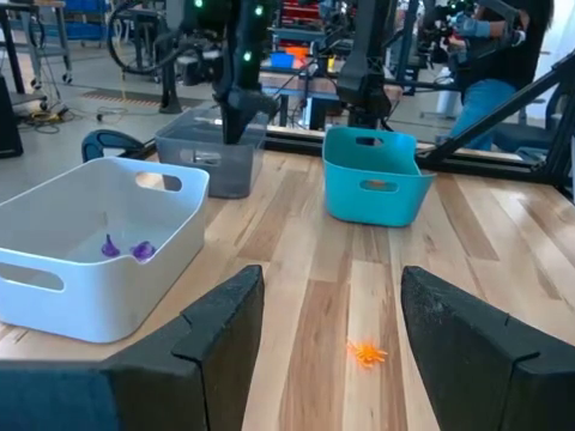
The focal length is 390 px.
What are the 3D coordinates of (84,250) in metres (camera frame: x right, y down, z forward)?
(-0.214, 0.038, 0.415)

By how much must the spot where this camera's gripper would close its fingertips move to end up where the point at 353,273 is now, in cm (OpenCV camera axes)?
(5.8, 4.3, 30.7)

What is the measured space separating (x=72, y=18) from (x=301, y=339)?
6271 mm

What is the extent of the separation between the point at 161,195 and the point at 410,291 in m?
0.399

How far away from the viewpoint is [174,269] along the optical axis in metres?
0.373

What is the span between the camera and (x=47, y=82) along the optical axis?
15.929 ft

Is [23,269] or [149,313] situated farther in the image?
[149,313]

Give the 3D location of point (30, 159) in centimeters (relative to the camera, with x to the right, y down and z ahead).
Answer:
(-197.9, -42.9, 304.1)

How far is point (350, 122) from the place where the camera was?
28.55 inches

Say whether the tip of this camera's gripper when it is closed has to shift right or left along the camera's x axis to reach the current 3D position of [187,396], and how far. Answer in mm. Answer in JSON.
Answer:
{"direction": "left", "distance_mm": 27}

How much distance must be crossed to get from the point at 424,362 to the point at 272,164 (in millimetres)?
627

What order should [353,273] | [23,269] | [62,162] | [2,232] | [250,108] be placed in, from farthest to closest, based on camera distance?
1. [62,162]
2. [250,108]
3. [353,273]
4. [2,232]
5. [23,269]

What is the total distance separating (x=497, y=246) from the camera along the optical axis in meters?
0.487

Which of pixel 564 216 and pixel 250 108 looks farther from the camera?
pixel 564 216

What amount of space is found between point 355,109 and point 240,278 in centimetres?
65.9

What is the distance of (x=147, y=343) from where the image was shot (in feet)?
0.211

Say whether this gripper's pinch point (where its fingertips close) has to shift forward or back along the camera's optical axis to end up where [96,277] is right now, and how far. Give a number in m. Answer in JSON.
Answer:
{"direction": "forward", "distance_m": 0.166}

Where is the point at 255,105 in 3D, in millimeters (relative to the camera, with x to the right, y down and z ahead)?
(-40, -138, 493)

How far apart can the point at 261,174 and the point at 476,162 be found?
1.348 ft

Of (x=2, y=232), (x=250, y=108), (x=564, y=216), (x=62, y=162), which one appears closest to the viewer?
(x=2, y=232)

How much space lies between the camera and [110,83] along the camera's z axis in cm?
521.9

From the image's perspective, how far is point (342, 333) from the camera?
33.6cm

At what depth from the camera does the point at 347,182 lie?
1.581 feet

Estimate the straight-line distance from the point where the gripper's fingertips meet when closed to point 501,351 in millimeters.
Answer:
52

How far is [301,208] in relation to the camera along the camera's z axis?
21.65 inches

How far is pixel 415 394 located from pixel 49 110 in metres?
4.659

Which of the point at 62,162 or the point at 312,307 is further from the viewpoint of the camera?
the point at 62,162
